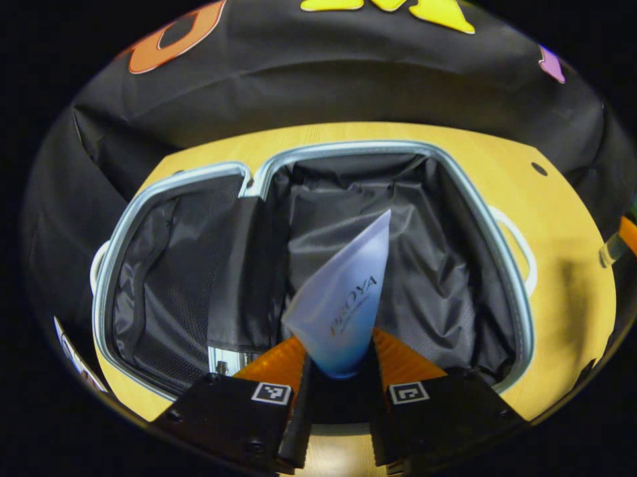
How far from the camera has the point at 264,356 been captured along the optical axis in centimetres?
9.9

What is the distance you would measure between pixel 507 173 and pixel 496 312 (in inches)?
13.85

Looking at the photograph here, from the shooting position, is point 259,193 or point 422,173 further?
point 422,173

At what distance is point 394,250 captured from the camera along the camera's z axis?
0.199m

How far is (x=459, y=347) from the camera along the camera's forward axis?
138mm

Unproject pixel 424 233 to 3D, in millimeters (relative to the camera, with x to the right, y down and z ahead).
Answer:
(114, -6, 207)

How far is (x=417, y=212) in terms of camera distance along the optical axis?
0.221 m

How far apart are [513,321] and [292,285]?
19.7cm

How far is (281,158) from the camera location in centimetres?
21.8

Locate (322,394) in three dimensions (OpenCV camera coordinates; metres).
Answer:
(-0.001, 0.080, 0.070)

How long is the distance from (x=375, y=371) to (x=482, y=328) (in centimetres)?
13.2

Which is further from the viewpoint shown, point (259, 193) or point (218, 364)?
point (259, 193)

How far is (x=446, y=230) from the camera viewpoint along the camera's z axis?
19.1 centimetres

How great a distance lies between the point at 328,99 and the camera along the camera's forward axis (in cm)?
32.9

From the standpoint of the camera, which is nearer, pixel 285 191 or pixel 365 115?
pixel 285 191

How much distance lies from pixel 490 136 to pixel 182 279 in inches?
27.32

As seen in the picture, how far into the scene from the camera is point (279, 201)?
22.0cm
